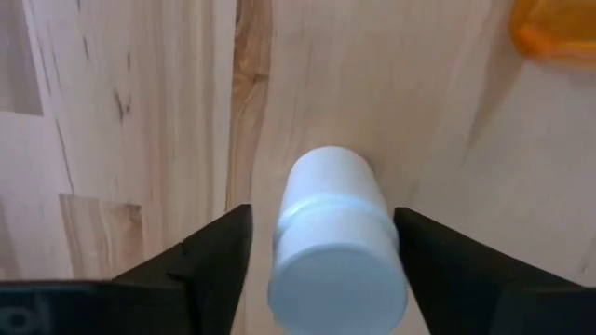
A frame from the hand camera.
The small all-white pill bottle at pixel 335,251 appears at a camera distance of 7.0cm.
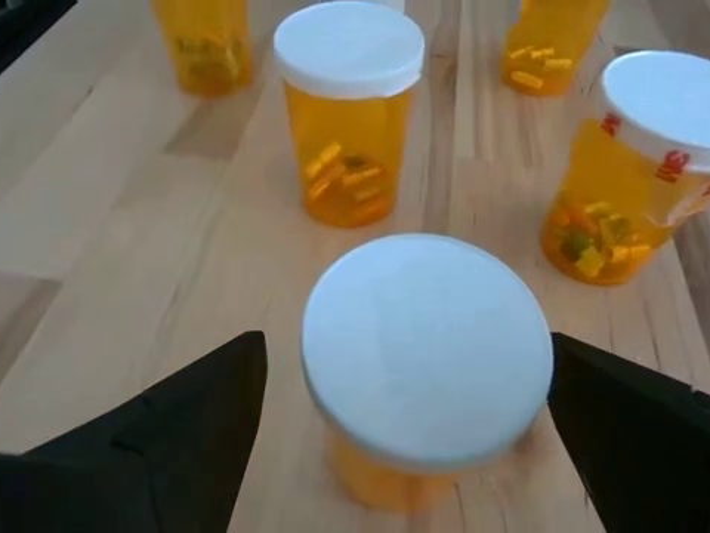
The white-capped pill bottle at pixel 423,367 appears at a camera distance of 8.1cm.
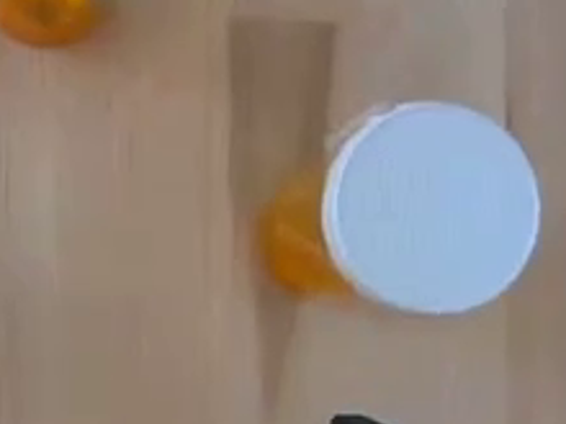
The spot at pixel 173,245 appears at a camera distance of 23.6cm.
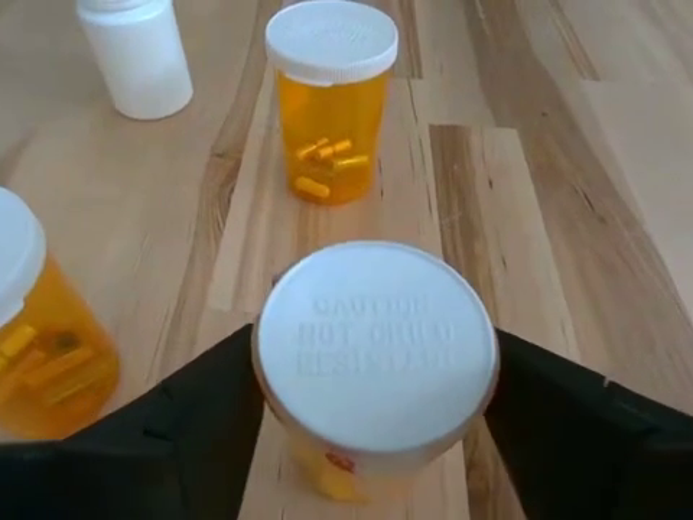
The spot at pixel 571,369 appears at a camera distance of 8.2cm.
